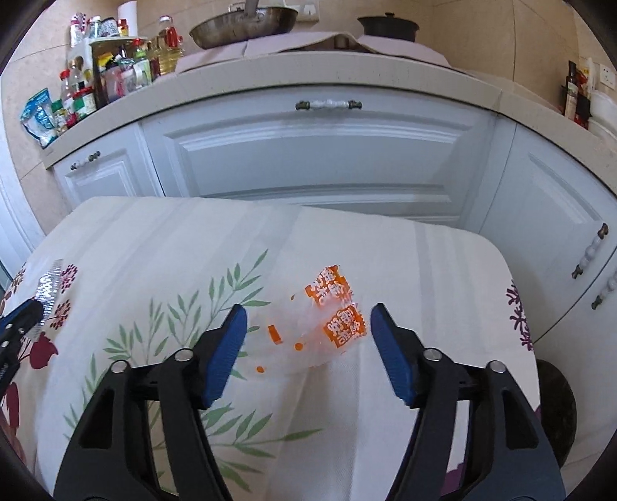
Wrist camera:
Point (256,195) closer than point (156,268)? no
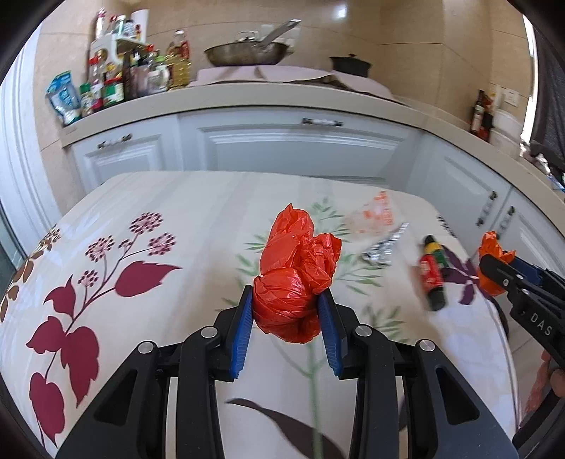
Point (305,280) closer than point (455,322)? yes
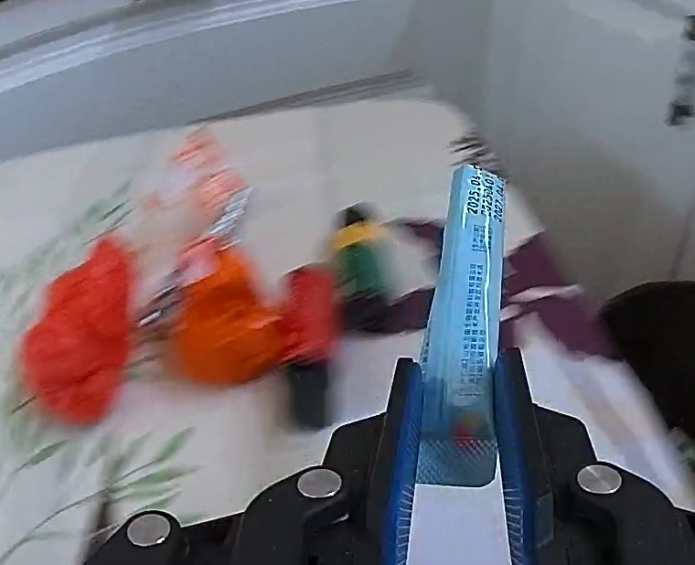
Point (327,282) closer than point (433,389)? no
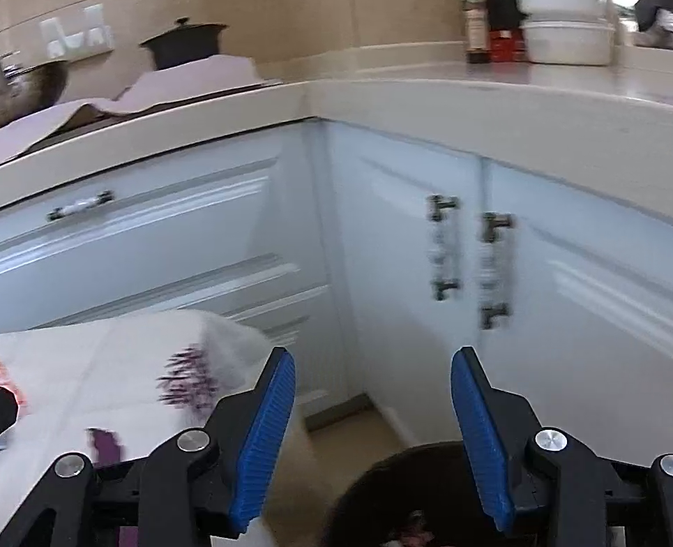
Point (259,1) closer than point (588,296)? no
